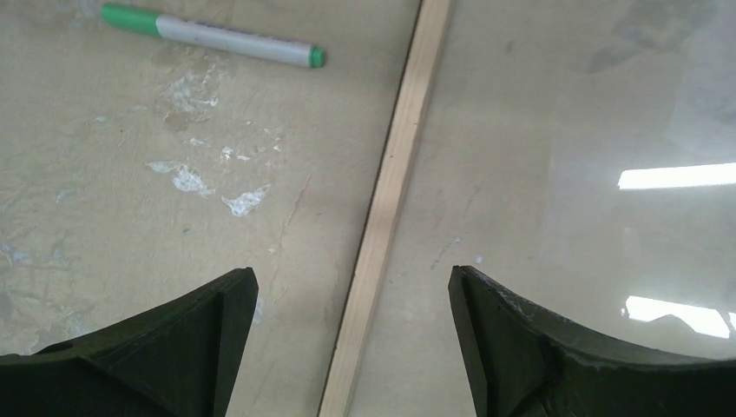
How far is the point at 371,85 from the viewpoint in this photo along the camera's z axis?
0.229 meters

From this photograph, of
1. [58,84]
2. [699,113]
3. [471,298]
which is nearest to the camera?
[471,298]

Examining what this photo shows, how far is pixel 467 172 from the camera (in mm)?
240

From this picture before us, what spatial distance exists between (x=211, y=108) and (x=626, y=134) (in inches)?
10.48

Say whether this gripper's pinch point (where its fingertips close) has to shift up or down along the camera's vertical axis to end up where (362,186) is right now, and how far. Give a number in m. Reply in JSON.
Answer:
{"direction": "up", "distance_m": 0.041}

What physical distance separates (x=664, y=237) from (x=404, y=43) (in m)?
0.221

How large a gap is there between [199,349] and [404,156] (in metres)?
0.152

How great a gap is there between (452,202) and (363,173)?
0.061 m

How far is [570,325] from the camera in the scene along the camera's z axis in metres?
0.088

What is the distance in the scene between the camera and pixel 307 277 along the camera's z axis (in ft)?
0.794

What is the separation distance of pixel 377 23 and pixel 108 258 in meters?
0.221

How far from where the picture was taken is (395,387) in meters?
0.256

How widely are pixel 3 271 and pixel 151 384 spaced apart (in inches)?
9.29

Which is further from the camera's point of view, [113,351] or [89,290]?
[89,290]

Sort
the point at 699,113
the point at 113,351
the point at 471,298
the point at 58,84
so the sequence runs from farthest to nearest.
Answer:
the point at 699,113 → the point at 58,84 → the point at 471,298 → the point at 113,351

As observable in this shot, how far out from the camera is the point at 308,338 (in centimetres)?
24.7

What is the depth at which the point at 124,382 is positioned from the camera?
0.069 meters

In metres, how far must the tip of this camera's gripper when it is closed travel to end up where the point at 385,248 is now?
0.076

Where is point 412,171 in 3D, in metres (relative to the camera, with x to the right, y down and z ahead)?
(0.025, -0.026, 0.238)

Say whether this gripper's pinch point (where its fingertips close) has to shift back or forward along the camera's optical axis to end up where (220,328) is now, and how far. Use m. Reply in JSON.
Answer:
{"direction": "back", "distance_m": 0.038}

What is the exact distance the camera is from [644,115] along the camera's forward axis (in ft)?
0.799

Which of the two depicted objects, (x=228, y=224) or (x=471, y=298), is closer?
(x=471, y=298)

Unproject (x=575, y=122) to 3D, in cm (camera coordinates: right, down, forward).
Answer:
(13.1, -5.8, 24.1)

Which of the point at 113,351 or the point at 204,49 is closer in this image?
the point at 113,351

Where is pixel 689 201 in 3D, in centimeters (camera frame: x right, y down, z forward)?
(21.7, -0.7, 25.4)

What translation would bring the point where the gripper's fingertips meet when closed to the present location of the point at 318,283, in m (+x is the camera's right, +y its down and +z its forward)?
(-0.028, 0.022, 0.095)

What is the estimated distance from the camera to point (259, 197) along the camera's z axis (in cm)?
23.3
